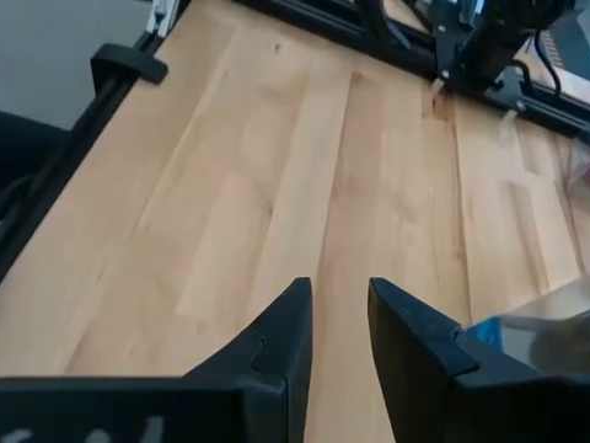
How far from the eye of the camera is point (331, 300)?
29.8 cm

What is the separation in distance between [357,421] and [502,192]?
11.74 inches

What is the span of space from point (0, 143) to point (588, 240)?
705mm

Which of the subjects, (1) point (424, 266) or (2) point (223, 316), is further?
(1) point (424, 266)

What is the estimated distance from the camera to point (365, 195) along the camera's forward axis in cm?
36.5

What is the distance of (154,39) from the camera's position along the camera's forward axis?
1.286 feet

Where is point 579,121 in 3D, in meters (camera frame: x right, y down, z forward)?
(0.396, -0.139, 0.535)

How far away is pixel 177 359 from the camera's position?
0.246 m

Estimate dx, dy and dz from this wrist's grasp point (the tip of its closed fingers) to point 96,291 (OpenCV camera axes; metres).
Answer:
(-0.140, 0.025, 0.147)

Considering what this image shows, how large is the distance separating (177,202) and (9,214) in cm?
10.8

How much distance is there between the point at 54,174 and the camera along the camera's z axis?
289mm

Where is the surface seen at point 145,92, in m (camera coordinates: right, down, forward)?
(-0.131, -0.113, 0.354)

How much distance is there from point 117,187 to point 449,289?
0.279m

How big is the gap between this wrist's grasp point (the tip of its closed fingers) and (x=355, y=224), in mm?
239

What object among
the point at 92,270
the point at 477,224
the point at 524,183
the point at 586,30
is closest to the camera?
the point at 92,270

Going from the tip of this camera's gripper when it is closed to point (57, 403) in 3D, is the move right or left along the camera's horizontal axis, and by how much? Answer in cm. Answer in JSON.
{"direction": "left", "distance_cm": 3.5}

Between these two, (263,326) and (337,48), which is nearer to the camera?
(263,326)

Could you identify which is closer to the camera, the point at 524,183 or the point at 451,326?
the point at 451,326

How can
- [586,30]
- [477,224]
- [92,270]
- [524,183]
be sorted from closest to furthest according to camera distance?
[92,270] → [477,224] → [524,183] → [586,30]

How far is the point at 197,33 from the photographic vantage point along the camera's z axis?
416 millimetres

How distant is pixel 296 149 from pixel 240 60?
12.3 centimetres

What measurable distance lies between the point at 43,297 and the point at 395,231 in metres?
0.268

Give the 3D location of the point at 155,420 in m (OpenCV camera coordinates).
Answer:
(-0.013, 0.018, 0.036)

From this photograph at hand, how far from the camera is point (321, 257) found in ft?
1.038

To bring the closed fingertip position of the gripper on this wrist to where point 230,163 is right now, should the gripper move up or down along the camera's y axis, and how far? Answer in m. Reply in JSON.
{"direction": "up", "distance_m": 0.069}

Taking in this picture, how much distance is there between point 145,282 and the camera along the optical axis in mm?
266

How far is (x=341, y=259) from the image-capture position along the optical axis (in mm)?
321
